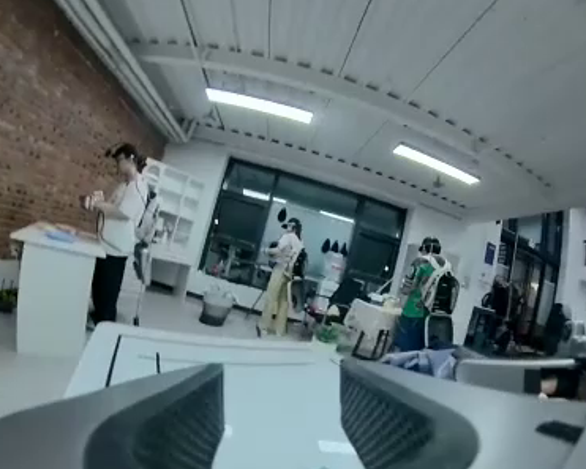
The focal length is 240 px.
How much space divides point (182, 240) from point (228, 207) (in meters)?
1.03

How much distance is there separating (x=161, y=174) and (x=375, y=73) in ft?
9.65

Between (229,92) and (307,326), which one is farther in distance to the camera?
(307,326)

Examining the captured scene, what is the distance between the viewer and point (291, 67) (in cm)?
212.3

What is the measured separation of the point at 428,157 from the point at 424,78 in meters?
0.90

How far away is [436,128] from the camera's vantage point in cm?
225.7

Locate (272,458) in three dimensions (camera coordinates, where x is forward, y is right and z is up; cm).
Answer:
(21.4, -2.2, -26.4)

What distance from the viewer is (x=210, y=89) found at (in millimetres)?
2242

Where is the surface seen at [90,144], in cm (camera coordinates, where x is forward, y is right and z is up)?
(209.8, -223.5, 104.6)

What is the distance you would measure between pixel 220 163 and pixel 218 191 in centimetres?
48.4

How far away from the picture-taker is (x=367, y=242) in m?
4.36

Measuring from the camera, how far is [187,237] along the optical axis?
351.8 centimetres

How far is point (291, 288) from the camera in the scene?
9.696 feet

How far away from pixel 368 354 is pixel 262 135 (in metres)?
3.67

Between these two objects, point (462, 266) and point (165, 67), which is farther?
point (462, 266)

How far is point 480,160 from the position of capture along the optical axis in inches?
93.37

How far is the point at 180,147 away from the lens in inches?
148.49

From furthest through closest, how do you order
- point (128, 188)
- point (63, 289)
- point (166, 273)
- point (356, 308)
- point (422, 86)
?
point (166, 273), point (356, 308), point (422, 86), point (128, 188), point (63, 289)

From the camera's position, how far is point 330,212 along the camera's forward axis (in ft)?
14.31

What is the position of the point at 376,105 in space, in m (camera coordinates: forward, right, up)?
(2.194, 0.839, 1.302)

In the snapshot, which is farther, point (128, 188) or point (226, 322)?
point (226, 322)

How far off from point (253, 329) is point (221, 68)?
3.09 meters

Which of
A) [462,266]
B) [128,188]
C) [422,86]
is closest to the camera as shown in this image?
[128,188]
